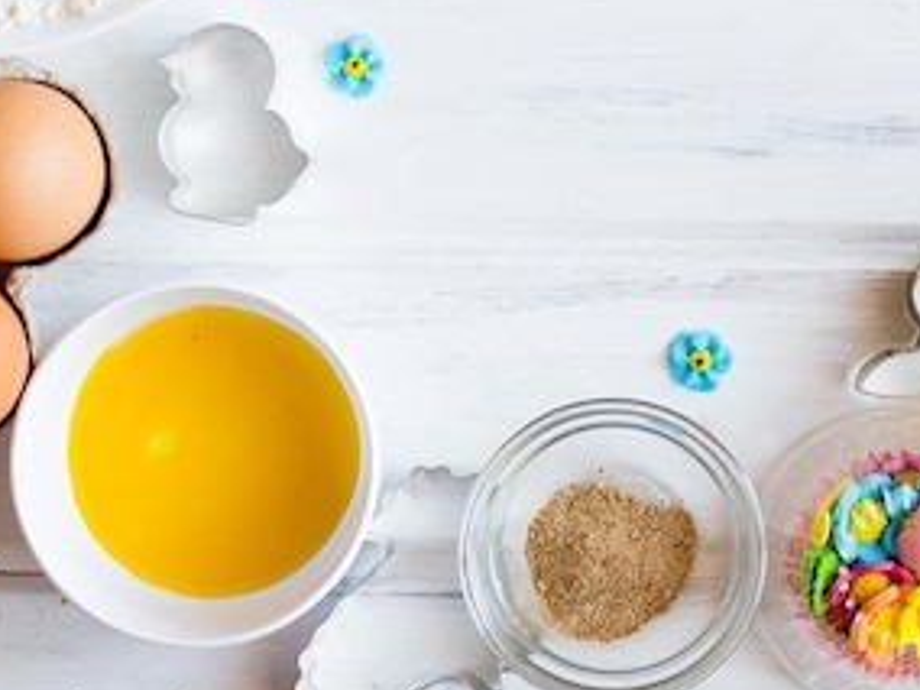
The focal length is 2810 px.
measured depth of the white bowl with egg yolk at column 195, row 464: 70.4 centimeters
depth at the spot at pixel column 565, row 299: 71.7 centimeters
distance the spot at pixel column 565, row 299 to the white bowl with egg yolk at column 195, row 464: 10.1 centimeters
the spot at pixel column 740, row 108 observed depth: 72.0 centimeters
distance camera to the spot at pixel column 630, row 124: 72.0 centimeters
